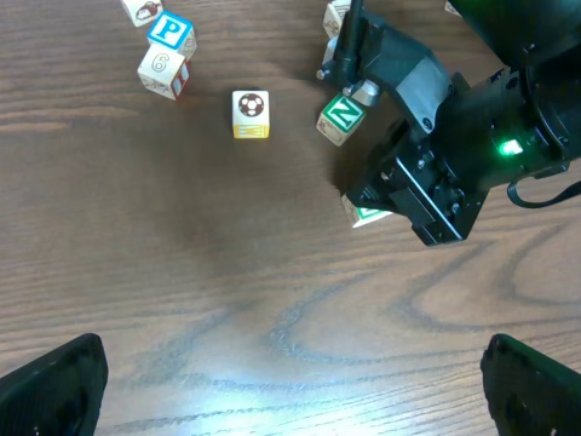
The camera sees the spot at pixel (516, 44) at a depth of 16.2 cm.
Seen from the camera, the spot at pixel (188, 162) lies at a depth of 34.2 cm.
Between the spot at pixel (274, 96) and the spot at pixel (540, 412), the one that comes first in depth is the spot at pixel (540, 412).
